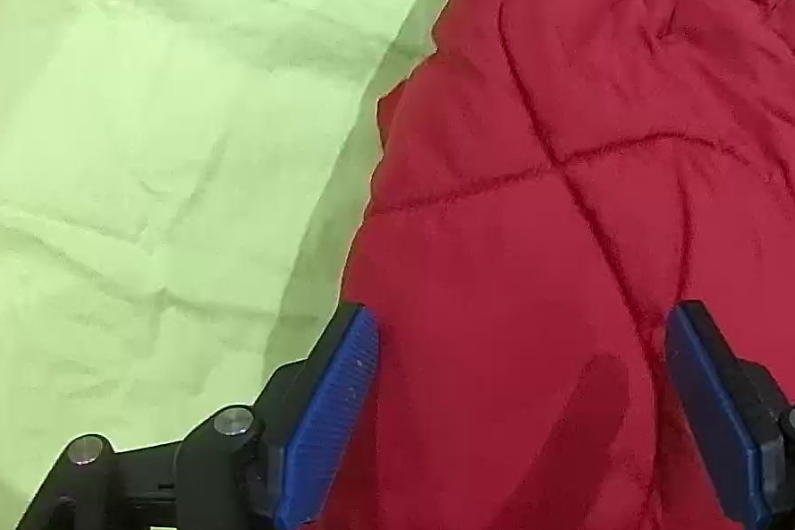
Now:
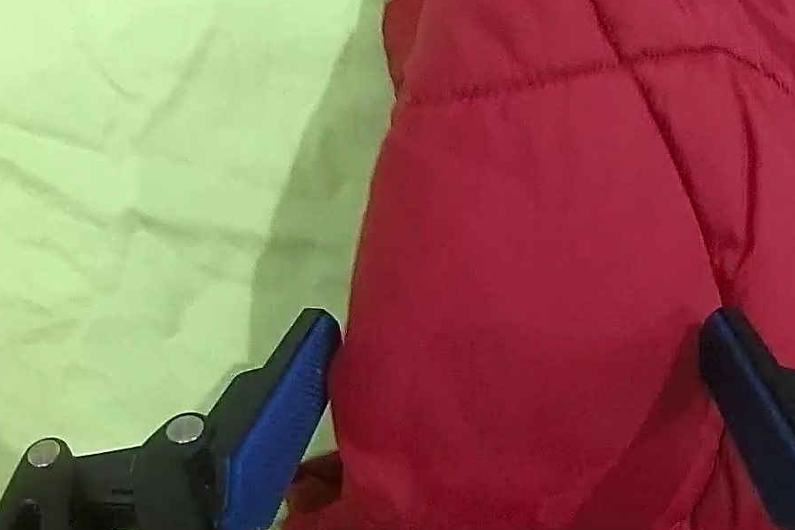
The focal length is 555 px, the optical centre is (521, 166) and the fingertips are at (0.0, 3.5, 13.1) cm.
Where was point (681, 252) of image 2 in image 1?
[609, 331]
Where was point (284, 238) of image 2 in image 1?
[291, 315]
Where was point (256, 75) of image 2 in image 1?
[266, 172]
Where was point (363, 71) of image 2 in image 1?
[360, 164]
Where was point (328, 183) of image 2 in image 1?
[327, 268]
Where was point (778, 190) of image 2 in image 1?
[714, 267]
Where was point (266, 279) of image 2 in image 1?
[276, 349]
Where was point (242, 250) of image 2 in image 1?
[257, 325]
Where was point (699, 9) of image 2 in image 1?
[646, 98]
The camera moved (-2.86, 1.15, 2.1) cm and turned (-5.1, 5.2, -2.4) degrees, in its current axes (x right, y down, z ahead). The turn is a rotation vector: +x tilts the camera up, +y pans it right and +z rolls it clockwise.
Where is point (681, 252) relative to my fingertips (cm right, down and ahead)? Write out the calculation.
Same point in image 1: (609, 331)
Lens distortion: small
With the camera's turn undone = (609, 331) rotated by (5.1, -5.2, 2.4) degrees = (551, 280)
Disparity in x = 551 - 681 = -130 px
Pixels from centre = 551 - 521 = 30 px
Depth = (focal length * move right - pixels from centre * move ahead) / disparity = (555 * (-2.86) - 30 * 2.1) / (-130) = (-1587.3 - 63) / (-130) = -1650.3 / (-130) = 12.7 cm
Right of the camera = (x - centre x) * depth / focal length = (681 - 521) * 12.7 / 555 = 3.7 cm
Down from the camera = (y - centre y) * depth / focal length = (252 - 166) * 12.7 / 555 = 2.0 cm
From the fingertips = (right, down, depth) - fingertips = (3.7, 2.0, 12.7) - (0.0, 3.5, 13.1) = (3.7, -1.5, -0.4) cm
Is that point where the fingertips would close? maybe
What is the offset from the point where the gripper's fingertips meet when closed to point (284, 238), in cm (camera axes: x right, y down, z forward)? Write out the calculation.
Same point in image 1: (291, 315)
Lens distortion: too large to triangulate
Depth by eye ≈ 15.9 cm
Right of the camera ≈ -7.3 cm
Down from the camera ≈ 2.2 cm
From the fingertips = (right, down, depth) - fingertips = (-7.3, 2.2, 15.9) - (0.0, 3.5, 13.1) = (-7.3, -1.3, 2.8) cm
Is that point where the fingertips would close? no
